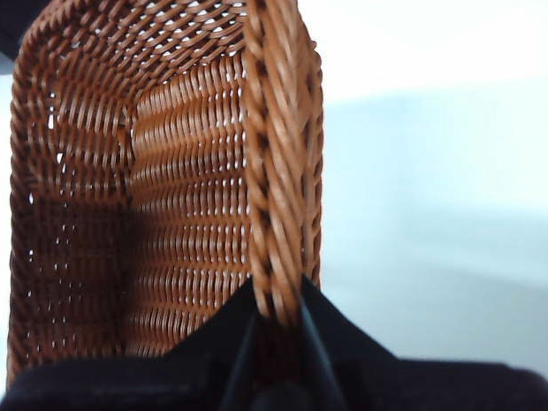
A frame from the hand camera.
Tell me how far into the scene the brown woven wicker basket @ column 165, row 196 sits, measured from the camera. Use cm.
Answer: 22.9 cm
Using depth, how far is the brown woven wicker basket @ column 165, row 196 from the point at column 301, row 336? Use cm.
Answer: 14.6 cm
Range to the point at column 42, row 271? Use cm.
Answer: 21.9 cm
